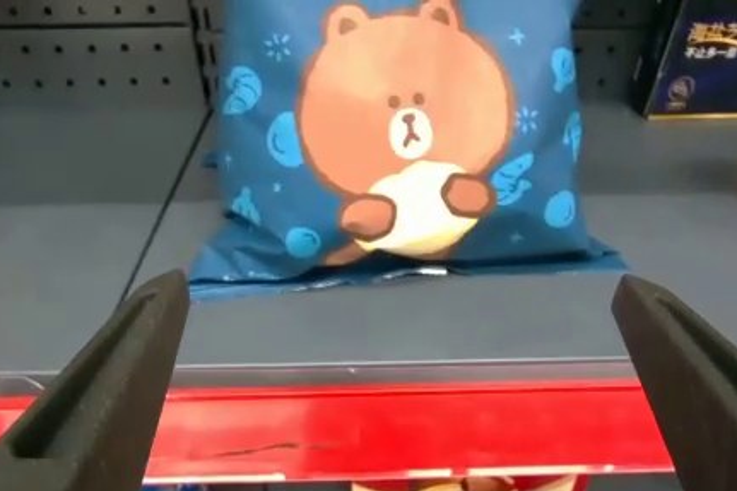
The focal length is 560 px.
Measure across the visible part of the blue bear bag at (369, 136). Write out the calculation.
Real size ≈ 16.8 cm
Endpoints: (219, 148), (580, 121)
Size in the image = √((580 - 219)² + (148 - 121)²) = 362 px
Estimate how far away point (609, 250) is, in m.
0.30
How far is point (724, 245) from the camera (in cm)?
30.6
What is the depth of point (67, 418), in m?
0.08
